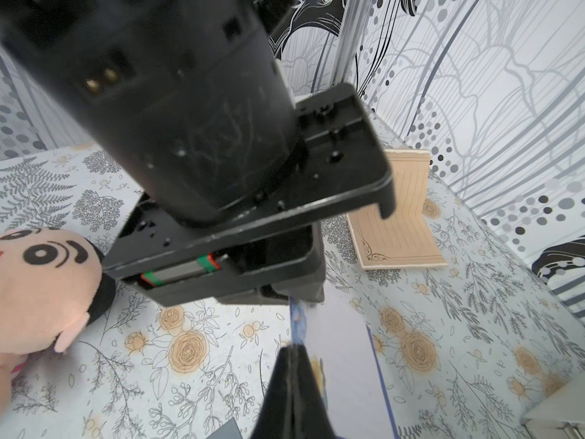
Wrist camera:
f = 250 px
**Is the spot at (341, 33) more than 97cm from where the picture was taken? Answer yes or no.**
No.

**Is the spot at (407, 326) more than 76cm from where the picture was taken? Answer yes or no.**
No.

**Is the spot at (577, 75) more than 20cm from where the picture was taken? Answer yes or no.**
Yes.

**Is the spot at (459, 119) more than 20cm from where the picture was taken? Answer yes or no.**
Yes.

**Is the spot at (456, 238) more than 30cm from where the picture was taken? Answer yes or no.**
Yes.

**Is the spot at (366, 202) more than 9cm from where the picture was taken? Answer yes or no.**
No.

